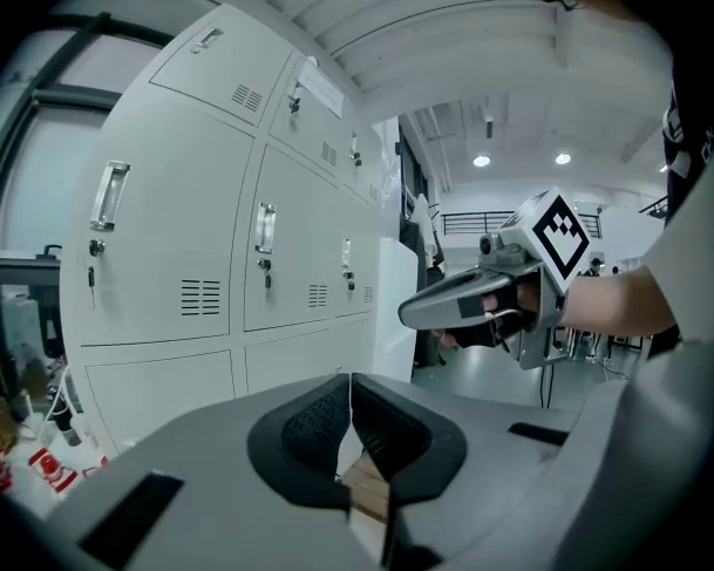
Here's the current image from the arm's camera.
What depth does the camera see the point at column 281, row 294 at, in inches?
16 inches
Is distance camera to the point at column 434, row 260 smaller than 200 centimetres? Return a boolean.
true
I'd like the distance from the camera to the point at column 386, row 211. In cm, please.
104 centimetres
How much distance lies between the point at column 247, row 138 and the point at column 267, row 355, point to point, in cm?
50 centimetres
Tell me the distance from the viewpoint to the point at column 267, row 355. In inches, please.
15 inches
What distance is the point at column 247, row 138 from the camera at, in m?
0.28 metres
